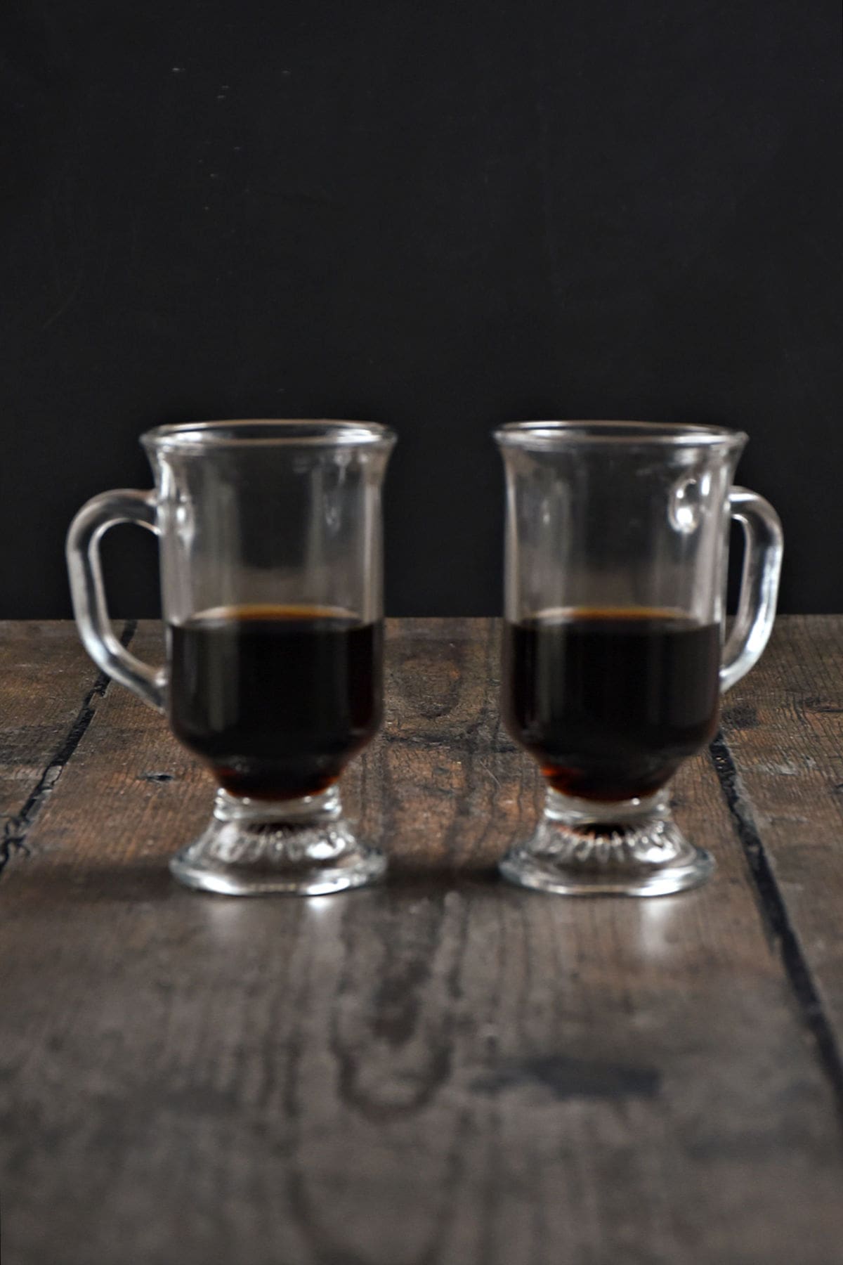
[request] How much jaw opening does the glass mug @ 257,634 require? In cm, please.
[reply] 8.9cm
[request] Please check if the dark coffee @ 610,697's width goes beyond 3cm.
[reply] yes
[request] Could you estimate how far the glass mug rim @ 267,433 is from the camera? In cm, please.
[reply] 73.9cm
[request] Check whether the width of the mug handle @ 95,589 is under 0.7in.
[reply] no
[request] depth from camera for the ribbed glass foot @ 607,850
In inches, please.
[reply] 28.5in
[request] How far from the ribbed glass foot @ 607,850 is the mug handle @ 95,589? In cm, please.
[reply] 18.0cm
